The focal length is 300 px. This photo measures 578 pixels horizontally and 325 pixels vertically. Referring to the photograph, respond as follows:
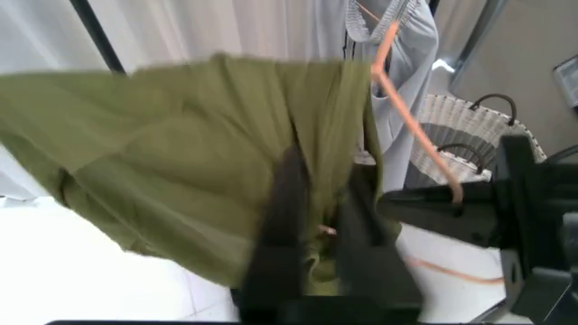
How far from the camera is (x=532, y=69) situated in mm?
1395

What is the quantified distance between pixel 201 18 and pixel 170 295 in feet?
3.597

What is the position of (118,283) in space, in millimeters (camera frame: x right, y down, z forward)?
(-688, 486, 1185)

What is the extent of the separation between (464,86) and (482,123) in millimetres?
753

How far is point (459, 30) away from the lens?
1.746 meters

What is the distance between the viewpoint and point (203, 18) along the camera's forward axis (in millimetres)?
1139

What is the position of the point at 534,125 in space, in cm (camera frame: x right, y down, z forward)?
(121.3, -19.2, 143.4)

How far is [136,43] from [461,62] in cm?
175.7

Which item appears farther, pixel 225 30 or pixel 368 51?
pixel 225 30

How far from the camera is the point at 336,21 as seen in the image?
642 mm

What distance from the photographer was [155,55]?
1.168 metres

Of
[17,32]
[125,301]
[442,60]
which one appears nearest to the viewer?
[17,32]

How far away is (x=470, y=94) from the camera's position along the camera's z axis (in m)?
1.698

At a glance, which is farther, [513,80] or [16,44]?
[513,80]

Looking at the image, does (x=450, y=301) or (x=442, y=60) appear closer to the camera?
(x=450, y=301)

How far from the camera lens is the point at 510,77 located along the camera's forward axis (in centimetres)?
148.6

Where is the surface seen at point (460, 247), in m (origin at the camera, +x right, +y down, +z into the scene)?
(0.710, 0.343, 1.205)

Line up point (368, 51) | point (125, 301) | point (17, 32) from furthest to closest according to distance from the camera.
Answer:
point (125, 301) → point (17, 32) → point (368, 51)

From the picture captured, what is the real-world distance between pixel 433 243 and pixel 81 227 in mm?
1550

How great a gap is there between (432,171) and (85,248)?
1.448 metres

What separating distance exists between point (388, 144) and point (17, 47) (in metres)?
1.216

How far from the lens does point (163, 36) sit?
1.129 m

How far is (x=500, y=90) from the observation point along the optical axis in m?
1.529
